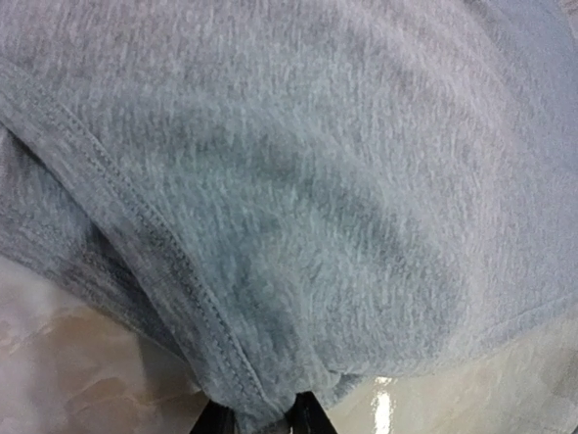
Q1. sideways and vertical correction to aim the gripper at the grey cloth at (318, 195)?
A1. 2 cm right / 5 cm up

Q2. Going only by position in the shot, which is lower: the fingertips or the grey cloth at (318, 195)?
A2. The fingertips

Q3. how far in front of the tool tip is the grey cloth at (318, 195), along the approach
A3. About 4 cm

